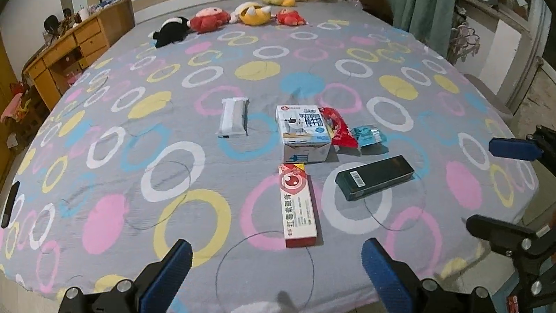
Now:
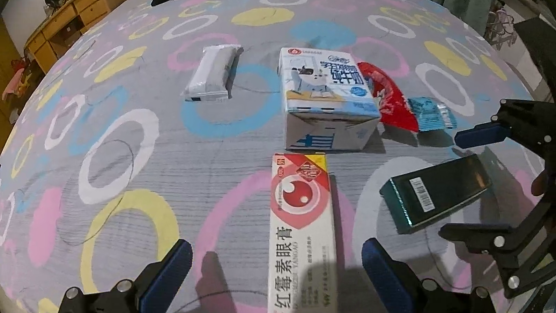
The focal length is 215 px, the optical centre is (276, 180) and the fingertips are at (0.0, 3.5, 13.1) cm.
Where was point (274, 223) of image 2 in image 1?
[283, 193]
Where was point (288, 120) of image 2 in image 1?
[284, 148]
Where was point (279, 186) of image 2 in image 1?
[283, 178]
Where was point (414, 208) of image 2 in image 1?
[352, 185]
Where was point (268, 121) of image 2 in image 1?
[273, 149]
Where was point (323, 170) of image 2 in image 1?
[303, 170]
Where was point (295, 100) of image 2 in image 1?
[287, 138]
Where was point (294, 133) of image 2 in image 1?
[287, 154]
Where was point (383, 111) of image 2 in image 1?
[335, 138]
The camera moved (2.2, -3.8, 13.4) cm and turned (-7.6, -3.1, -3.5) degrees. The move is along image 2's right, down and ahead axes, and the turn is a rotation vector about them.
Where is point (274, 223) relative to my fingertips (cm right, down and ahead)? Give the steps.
In image 1: (283, 193)
Lens distortion: small
With the camera's turn undone = (283, 193) rotated by (7.6, 3.1, 3.5) degrees = (295, 165)
Shift in y = 165 - 223 = -58 px
Pixels from centre = 165 - 180 = -15 px
Depth = (focal length * move down - pixels from centre * move ahead) / shift = (215 * (-3.8) - (-15) * 13.4) / (-58) = (-817 - (-201)) / (-58) = -616 / (-58) = 10.6 cm
Right of the camera = (x - centre x) * depth / focal length = (274 - 276) * 10.6 / 215 = -0.1 cm
Down from the camera = (y - centre y) * depth / focal length = (223 - 180) * 10.6 / 215 = 2.1 cm
From the fingertips = (right, down, depth) - fingertips = (-0.1, 2.1, 10.6) - (0.0, 3.5, 13.1) = (-0.1, -1.4, -2.5) cm
Would closing now pinch that exact spot? no
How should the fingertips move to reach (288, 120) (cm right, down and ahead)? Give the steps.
In image 1: (284, 148)
Lens distortion: too large to triangulate
Depth by eye ≈ 13.1 cm
Right of the camera = (x - centre x) * depth / focal length = (288 - 276) * 13.1 / 215 = 0.7 cm
Down from the camera = (y - centre y) * depth / focal length = (120 - 180) * 13.1 / 215 = -3.7 cm
From the fingertips = (right, down, depth) - fingertips = (0.7, -3.7, 13.1) - (0.0, 3.5, 13.1) = (0.7, -7.2, 0.0) cm
Would closing now pinch that exact spot? no
